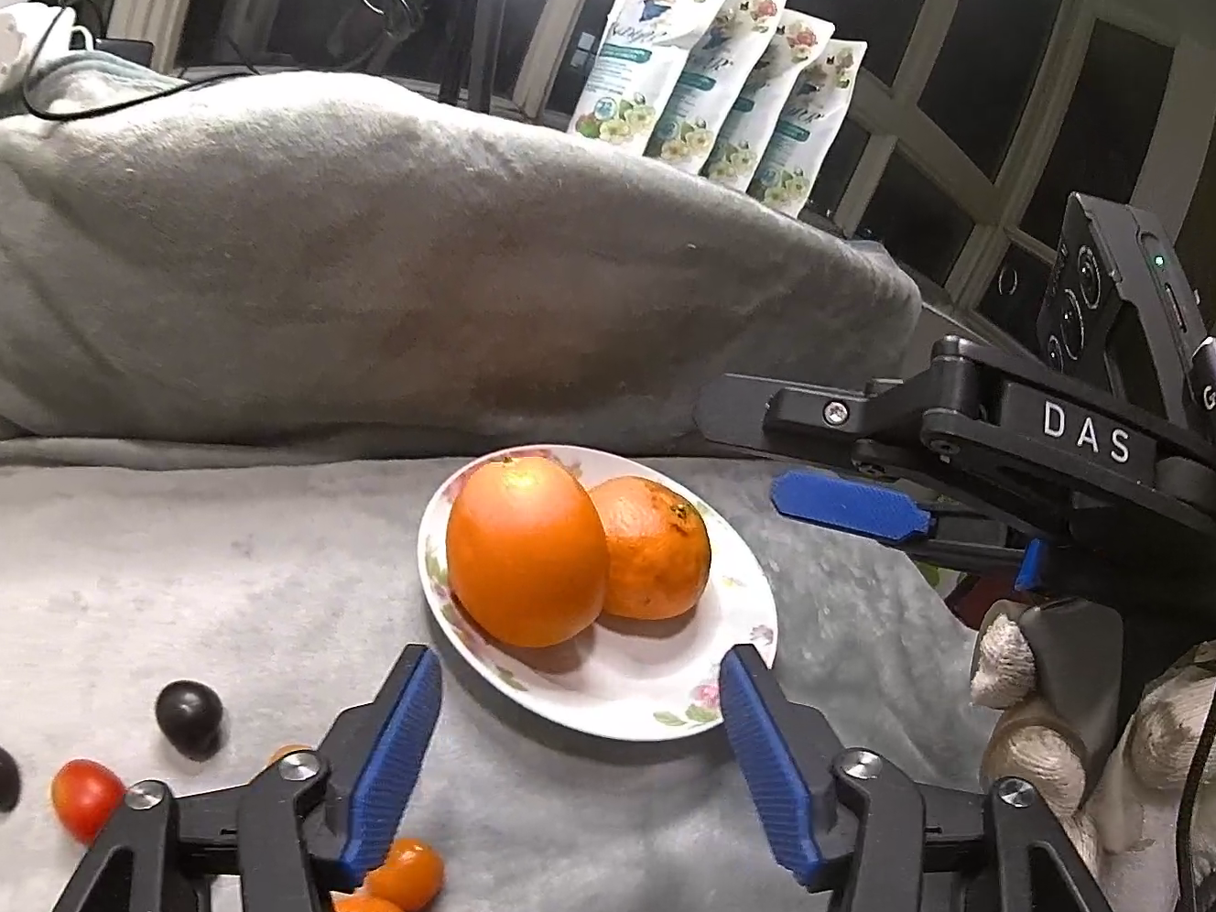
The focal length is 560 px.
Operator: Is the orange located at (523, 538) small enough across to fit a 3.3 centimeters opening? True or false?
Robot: false
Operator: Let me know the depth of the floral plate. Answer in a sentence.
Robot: The z-distance from the camera to the floral plate is 25.2 centimeters.
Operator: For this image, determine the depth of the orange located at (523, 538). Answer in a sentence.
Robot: The distance between the lens and the orange located at (523, 538) is 21.0 centimeters.
